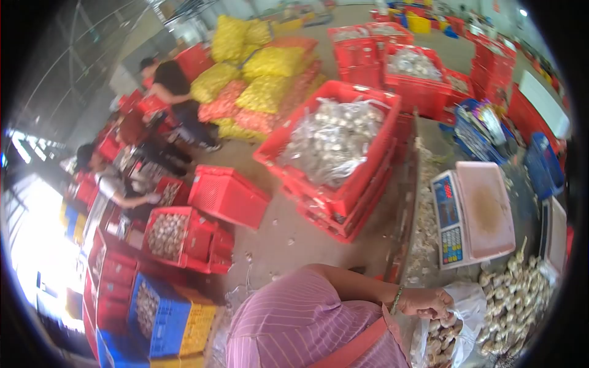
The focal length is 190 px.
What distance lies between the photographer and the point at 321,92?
0.931 metres

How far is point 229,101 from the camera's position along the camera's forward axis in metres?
1.753

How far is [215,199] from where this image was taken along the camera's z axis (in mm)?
1229

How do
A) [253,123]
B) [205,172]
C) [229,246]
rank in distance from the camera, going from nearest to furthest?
[205,172] < [229,246] < [253,123]

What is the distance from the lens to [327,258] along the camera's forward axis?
1.270 meters

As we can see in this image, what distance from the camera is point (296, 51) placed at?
1.601m

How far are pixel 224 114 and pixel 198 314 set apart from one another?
1.876 meters

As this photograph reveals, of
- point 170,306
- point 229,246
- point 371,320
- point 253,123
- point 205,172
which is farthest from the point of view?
point 253,123

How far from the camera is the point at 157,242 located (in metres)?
1.250

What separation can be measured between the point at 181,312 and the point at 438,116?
2198mm

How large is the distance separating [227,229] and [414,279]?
60.30 inches

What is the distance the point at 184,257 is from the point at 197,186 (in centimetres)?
57.8

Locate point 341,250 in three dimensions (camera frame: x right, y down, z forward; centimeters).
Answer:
(36.0, 48.4, 124.9)

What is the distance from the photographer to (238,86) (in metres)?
1.752

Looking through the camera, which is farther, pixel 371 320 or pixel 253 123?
pixel 253 123

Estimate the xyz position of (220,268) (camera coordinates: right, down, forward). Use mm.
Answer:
(-601, 731, 1416)

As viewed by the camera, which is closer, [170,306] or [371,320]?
[371,320]

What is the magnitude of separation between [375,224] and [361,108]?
0.920m

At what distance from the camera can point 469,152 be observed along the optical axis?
53.3cm

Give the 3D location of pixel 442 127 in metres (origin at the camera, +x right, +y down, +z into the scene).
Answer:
(0.710, -0.257, 0.644)

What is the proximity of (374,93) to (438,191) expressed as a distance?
586 mm

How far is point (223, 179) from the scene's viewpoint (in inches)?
49.22
